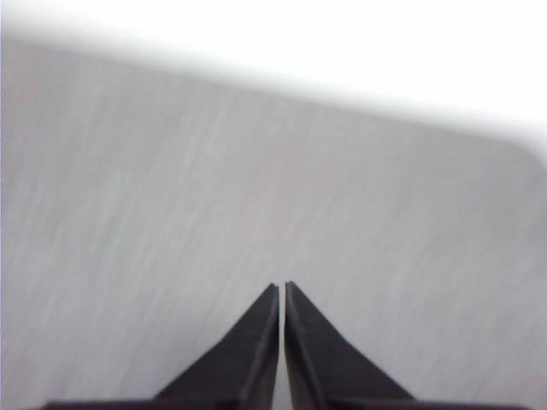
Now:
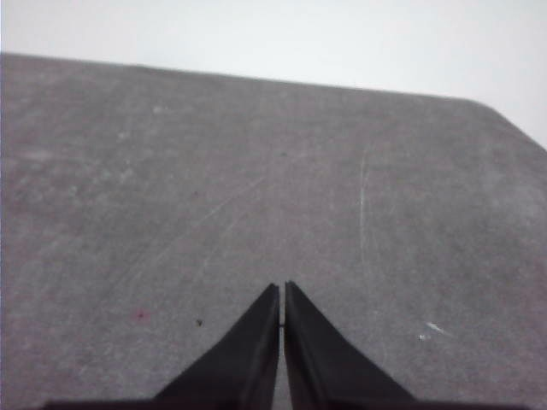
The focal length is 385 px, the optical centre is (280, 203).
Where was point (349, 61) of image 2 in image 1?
[403, 89]
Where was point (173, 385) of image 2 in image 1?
on the gripper
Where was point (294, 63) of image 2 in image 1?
[346, 85]
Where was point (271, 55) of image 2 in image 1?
[324, 75]
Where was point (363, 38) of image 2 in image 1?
[422, 68]
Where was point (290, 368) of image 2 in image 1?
on the gripper
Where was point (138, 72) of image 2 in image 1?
[192, 81]
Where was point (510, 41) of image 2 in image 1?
out of view
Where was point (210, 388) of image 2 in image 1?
on the gripper
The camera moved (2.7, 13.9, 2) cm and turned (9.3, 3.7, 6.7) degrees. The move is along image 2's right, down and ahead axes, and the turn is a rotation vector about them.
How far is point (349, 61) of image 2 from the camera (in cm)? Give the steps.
In image 1: (403, 89)
Lens distortion: small
With the camera's turn undone = (403, 89) rotated by (-9.3, -3.7, -6.7) degrees = (363, 144)
Disparity in y = 144 - 61 = 83 px
Pixels from centre = 144 - 203 = -59 px
Depth = (focal length · move down - pixels from centre · move ahead) / disparity = (385 · 13.9 - (-59) · 2) / 83 = (5351.5 - (-118)) / 83 = 5469.5 / 83 = 65.9 cm
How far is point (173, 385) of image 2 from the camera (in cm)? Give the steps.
In image 1: it moves with the camera, so can't triangulate
Depth by eye ≈ 7.1 cm
